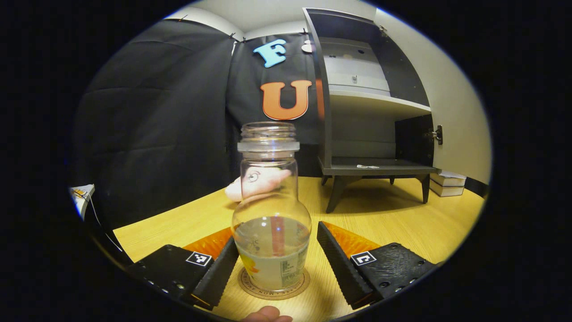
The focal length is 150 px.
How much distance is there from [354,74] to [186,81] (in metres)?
0.853

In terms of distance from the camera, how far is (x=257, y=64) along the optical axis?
73.4 centimetres

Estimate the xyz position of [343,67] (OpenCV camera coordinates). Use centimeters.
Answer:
(26.6, -48.5, 47.1)

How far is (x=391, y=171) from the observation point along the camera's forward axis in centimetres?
27.6

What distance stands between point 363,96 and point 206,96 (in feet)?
2.552

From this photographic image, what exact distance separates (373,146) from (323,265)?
1.685ft

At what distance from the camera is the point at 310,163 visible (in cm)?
72.6

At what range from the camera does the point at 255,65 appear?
738mm

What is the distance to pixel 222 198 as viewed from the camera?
432 mm

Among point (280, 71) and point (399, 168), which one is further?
point (280, 71)

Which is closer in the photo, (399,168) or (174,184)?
(399,168)

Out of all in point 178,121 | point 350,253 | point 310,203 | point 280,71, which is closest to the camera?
point 350,253

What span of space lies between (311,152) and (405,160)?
0.455 metres

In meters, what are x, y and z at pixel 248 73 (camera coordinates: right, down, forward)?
(-0.237, -0.655, 0.743)

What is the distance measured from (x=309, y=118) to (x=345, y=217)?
1.837ft

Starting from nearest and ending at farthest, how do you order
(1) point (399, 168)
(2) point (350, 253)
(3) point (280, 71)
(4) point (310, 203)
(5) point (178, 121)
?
(2) point (350, 253), (1) point (399, 168), (4) point (310, 203), (5) point (178, 121), (3) point (280, 71)

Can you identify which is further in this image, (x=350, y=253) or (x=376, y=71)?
(x=376, y=71)

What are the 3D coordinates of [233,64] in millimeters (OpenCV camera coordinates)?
(-362, -771, 725)

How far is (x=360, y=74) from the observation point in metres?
0.457

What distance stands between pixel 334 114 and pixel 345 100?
0.556 feet

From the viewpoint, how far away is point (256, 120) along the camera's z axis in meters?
0.766

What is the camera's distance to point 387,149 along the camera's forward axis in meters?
0.481

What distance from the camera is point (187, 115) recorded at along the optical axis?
0.585 metres
